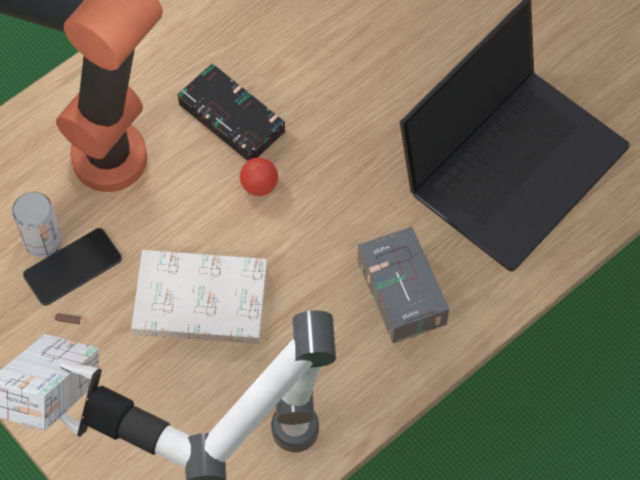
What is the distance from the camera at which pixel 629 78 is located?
2954 mm

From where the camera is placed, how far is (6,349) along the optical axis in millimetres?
2722

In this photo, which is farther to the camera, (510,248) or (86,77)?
(510,248)

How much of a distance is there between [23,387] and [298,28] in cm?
95.9

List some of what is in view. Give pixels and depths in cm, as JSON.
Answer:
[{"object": "laptop", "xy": [504, 146], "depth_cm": 287.8}]

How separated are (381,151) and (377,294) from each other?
299 millimetres

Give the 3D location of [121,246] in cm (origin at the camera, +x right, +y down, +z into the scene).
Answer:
(-33.7, 1.1, 280.5)

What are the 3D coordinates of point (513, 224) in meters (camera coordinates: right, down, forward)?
(0.329, -0.026, 2.812)

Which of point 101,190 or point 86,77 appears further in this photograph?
point 101,190

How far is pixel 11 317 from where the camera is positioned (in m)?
2.747

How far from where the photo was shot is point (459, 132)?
2.844 metres

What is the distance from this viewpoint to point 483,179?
2.850 metres

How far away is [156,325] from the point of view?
2713mm

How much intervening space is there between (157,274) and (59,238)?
7.11 inches

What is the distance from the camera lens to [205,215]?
283.2 cm

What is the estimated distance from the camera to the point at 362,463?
265.2cm

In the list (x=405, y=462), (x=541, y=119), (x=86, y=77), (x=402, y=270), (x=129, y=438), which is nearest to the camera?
(x=129, y=438)

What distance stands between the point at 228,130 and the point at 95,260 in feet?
1.059
